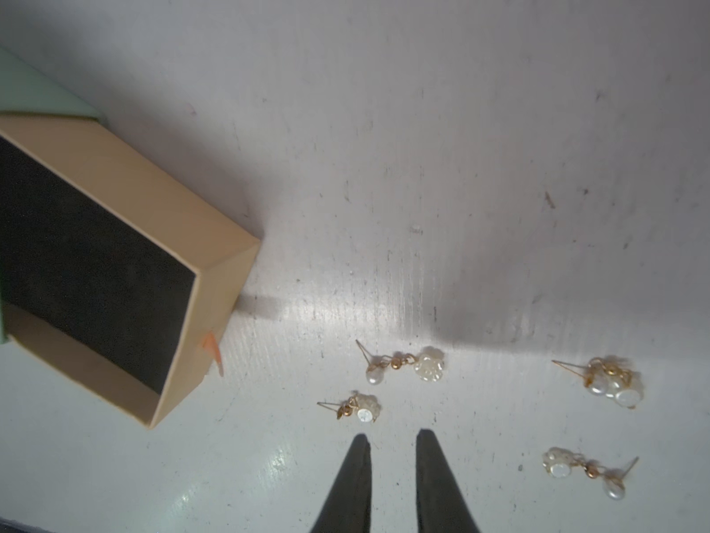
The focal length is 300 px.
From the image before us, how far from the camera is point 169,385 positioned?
0.108 m

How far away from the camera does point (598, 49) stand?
0.256 feet

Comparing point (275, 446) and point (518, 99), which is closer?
point (518, 99)

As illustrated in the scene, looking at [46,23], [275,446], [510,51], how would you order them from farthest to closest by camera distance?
[275,446]
[46,23]
[510,51]

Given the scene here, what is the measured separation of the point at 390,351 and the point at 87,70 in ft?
0.487

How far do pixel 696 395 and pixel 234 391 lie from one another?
18.8 centimetres

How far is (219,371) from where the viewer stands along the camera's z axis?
14.6 cm

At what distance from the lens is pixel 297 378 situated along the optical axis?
0.456 feet

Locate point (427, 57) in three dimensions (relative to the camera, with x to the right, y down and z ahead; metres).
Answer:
(0.021, -0.056, 0.087)

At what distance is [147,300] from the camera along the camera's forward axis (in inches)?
4.99

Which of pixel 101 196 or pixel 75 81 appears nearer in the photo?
pixel 101 196

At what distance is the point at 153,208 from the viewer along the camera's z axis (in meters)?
0.098

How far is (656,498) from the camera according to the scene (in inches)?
4.56

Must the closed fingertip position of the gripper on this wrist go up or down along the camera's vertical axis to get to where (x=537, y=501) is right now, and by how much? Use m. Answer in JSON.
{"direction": "down", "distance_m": 0.046}

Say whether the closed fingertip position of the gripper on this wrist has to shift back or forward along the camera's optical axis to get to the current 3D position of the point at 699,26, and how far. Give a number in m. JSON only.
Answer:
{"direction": "back", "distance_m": 0.021}

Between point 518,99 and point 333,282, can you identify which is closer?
point 518,99

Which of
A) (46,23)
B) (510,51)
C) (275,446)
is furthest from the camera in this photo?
(275,446)

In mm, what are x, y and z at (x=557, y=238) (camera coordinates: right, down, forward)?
(65, -8, 94)

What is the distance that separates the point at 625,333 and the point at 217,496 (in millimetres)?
229

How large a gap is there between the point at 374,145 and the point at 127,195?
0.079 meters

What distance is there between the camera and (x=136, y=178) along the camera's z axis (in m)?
0.105

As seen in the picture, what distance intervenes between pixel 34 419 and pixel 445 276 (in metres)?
0.283

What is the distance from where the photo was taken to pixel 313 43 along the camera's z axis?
92 millimetres

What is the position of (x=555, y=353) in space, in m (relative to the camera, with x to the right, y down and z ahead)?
(0.073, 0.030, 0.107)

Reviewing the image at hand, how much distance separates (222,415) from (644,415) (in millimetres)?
187

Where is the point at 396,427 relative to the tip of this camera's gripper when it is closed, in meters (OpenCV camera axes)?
(0.012, 0.016, 0.042)

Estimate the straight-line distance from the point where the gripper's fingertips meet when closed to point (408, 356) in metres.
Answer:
0.037
